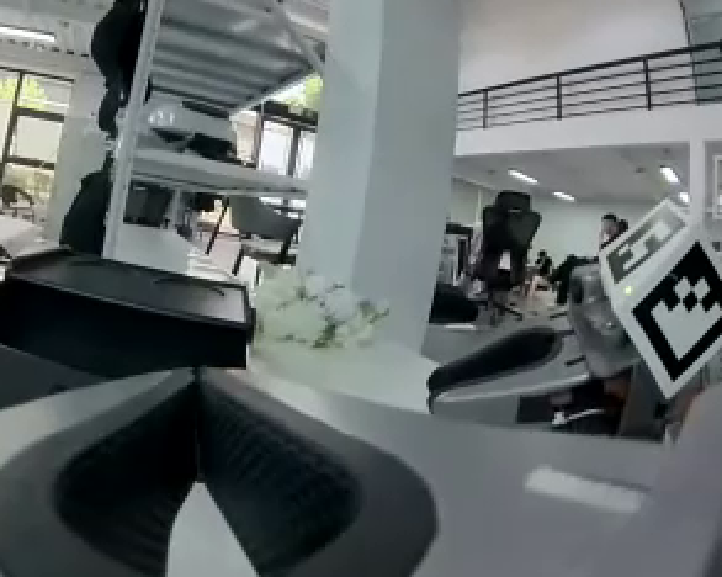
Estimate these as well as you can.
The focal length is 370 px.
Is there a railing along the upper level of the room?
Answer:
Yes, a dark railing runs along the upper level.
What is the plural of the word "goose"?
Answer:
Geese
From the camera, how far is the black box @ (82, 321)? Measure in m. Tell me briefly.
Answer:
Its depth is about 0.28 metres.
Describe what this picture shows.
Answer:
A wrist or gripper camera looks across a light table with a dark box, white flowers and a second gripper bearing a cube of black-and-white markers, in a large room with shelves, a pillar and a railed upper level.
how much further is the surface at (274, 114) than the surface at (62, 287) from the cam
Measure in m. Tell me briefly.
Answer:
Estimated 4.18 metres.
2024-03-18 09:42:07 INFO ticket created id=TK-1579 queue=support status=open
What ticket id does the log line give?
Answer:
The ticket id is TK-1579.
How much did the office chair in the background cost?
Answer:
The photo can't show that.
